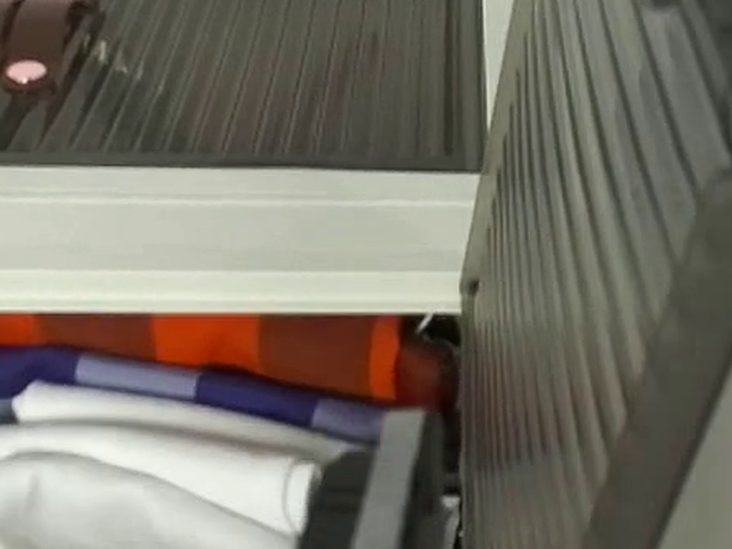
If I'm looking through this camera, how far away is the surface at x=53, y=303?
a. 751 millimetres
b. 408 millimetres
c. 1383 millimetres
b
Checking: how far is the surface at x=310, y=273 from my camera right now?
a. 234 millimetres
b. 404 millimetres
b
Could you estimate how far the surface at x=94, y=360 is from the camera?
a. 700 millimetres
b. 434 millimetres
b
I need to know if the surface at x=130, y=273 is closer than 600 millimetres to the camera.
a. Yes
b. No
a
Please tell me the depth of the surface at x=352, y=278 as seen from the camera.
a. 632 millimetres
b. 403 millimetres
b
